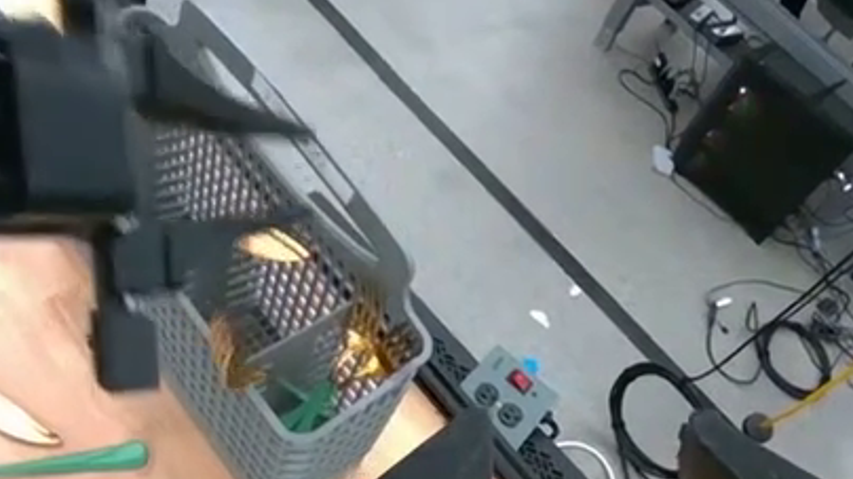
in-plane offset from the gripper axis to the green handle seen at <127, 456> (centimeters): left by 27.3, down by 18.8
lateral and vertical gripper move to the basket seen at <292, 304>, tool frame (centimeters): left by 17.7, down by 10.8
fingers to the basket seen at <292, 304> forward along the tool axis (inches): 14.2
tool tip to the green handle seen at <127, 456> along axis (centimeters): 28.7
